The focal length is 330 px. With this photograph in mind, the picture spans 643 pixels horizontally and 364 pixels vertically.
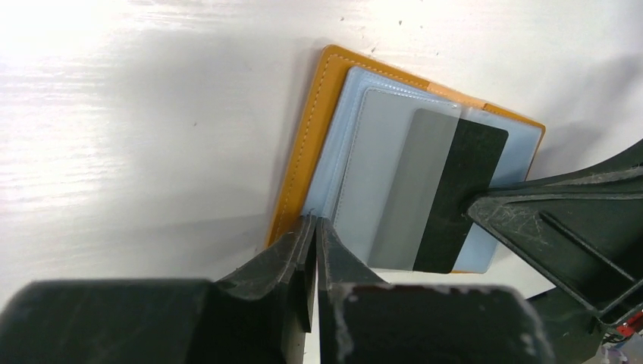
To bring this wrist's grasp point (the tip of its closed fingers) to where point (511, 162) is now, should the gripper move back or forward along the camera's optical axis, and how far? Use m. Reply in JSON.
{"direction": "forward", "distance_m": 0.036}

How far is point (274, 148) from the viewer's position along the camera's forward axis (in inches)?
5.47

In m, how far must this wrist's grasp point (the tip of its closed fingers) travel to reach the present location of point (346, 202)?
0.018

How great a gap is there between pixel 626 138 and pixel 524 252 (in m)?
0.179

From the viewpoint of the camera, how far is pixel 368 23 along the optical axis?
0.449 feet

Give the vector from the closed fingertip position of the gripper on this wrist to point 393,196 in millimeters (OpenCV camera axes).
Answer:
(39, -11, 16)

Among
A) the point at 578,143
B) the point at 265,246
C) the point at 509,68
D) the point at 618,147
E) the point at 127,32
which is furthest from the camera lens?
the point at 618,147

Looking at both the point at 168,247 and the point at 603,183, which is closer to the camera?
the point at 168,247

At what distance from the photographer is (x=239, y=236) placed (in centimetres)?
14.7

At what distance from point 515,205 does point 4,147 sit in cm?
20.6

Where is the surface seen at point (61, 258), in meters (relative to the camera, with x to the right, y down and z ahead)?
(-0.098, 0.027, 0.120)

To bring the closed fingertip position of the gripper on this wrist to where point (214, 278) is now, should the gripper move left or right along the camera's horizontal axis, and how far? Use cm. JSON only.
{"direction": "left", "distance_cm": 4.6}

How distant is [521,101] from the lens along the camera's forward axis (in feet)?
0.630

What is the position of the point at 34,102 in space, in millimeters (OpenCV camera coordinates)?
(-91, -26, 101)

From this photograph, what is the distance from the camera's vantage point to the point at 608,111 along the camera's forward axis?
0.233 meters

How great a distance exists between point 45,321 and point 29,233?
4.42 inches

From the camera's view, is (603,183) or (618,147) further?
(618,147)

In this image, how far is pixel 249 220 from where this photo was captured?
146 mm

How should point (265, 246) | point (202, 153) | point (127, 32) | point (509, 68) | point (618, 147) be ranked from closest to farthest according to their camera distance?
point (127, 32) < point (202, 153) < point (265, 246) < point (509, 68) < point (618, 147)

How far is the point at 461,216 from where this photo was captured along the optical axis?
18.4 centimetres

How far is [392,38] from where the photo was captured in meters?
0.144

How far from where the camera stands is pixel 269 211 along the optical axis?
0.149 meters

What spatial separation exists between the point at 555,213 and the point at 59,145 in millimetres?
209

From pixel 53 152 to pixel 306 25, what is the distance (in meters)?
0.099

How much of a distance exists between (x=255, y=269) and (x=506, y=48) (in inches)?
6.81

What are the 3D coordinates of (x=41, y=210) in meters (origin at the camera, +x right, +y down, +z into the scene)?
(-0.098, 0.008, 0.112)

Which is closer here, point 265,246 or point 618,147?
point 265,246
